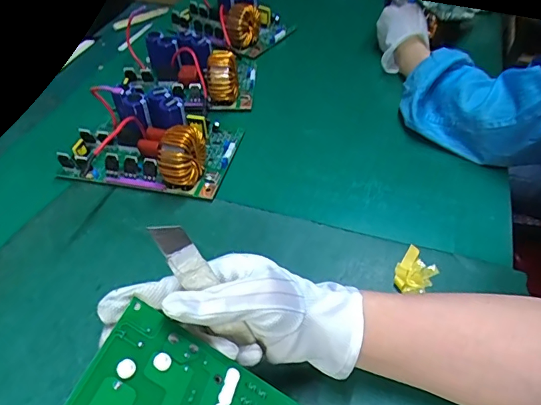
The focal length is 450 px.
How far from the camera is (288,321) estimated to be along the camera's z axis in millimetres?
293

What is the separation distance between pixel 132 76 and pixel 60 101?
11.0 cm

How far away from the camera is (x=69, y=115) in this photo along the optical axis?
2.046ft

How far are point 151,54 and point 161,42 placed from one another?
0.036m

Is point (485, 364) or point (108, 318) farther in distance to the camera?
point (485, 364)

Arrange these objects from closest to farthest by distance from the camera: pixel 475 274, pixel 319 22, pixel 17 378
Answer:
pixel 17 378
pixel 475 274
pixel 319 22

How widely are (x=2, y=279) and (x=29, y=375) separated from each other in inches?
4.49

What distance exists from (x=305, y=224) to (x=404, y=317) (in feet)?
0.580

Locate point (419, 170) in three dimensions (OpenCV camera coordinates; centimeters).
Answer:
(17.8, -3.9, 54.2)

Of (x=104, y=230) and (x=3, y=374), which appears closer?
(x=3, y=374)

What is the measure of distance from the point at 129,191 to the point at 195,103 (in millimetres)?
178

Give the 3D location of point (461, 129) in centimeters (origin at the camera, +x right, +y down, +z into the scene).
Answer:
(23.0, -8.9, 54.6)

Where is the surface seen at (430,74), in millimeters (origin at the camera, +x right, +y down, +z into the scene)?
(199, -160, 565)

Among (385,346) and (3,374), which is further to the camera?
(3,374)

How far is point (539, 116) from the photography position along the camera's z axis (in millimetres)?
484

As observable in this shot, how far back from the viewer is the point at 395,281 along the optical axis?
42.2 cm

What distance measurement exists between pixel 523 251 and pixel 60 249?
785 millimetres

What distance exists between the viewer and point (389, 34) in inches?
26.40

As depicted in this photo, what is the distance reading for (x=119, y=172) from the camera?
0.523 metres

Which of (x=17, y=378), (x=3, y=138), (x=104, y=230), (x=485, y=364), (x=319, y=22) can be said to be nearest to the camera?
(x=485, y=364)

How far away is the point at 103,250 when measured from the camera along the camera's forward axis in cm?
45.7

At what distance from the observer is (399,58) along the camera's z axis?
0.667 m

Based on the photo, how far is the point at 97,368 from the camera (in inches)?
9.40
